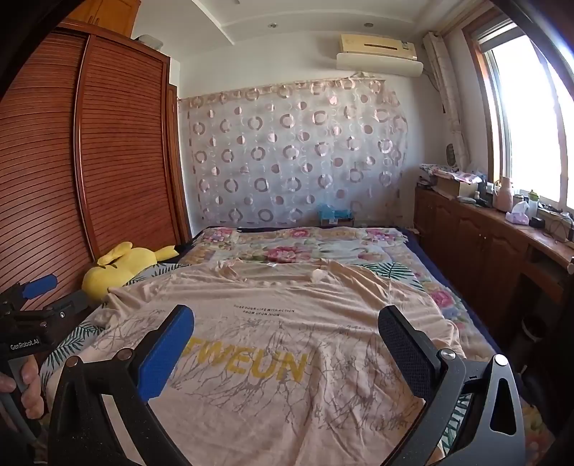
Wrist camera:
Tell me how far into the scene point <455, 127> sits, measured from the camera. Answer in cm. 131.7 cm.
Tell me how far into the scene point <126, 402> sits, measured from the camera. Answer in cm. 3.9 cm.
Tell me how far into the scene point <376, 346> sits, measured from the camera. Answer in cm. 24.8 cm.
